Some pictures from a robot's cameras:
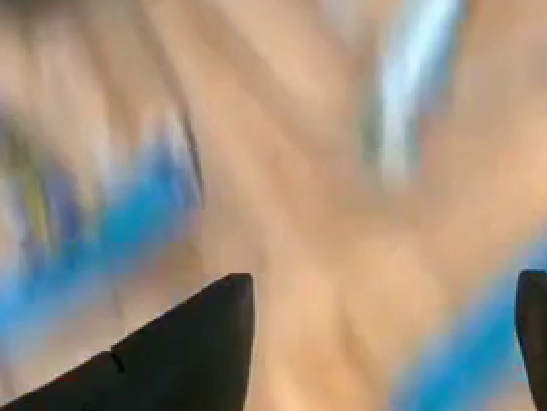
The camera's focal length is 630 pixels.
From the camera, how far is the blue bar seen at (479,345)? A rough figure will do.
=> The camera is 10 in from the blue bar seen at (479,345).
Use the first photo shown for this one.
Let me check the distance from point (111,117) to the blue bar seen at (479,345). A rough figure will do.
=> Straight line: 9 in.
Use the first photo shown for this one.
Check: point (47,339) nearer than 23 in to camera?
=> Yes
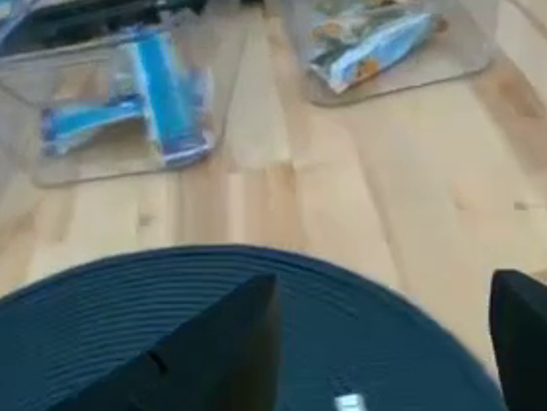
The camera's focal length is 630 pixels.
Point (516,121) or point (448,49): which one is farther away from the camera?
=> Point (448,49).
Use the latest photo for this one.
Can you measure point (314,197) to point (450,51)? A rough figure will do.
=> roughly 7 in
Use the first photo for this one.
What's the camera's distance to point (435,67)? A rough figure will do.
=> Approximately 12 in.
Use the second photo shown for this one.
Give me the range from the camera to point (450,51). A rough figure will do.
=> Point (450,51) sits about 19 in away.
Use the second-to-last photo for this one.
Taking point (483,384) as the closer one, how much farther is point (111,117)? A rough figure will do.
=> 4 in more distance.
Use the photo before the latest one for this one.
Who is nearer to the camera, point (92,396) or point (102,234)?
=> Going with point (92,396).
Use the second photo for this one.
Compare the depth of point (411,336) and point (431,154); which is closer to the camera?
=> That would be point (411,336).
